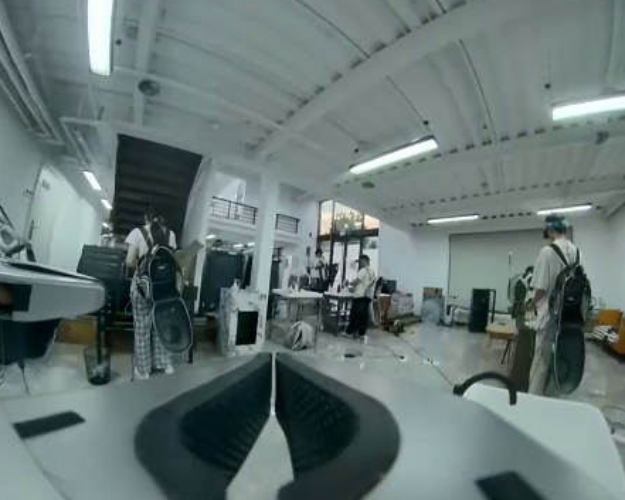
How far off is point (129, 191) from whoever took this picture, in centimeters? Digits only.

281.6

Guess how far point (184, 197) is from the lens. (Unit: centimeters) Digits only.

340.4

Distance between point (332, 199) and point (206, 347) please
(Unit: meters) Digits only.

3.573

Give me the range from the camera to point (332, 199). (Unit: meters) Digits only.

4.423

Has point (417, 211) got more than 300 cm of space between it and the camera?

Yes

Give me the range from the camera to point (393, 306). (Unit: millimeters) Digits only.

6166

